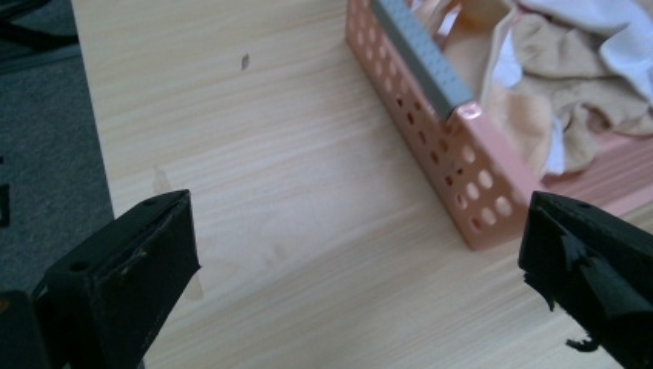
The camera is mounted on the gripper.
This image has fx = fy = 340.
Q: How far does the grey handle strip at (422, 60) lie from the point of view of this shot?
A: 15.3 centimetres
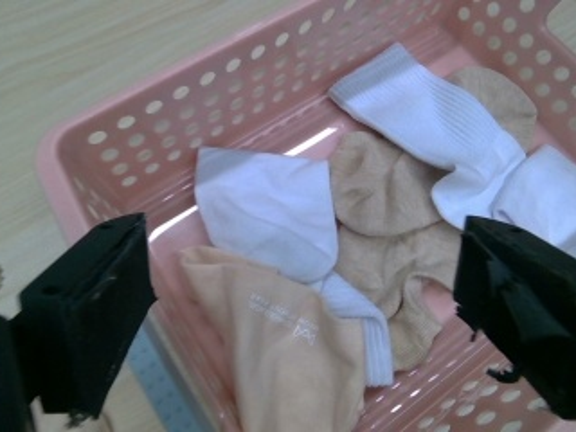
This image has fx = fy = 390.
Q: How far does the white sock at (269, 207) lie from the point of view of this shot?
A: 22.9 centimetres
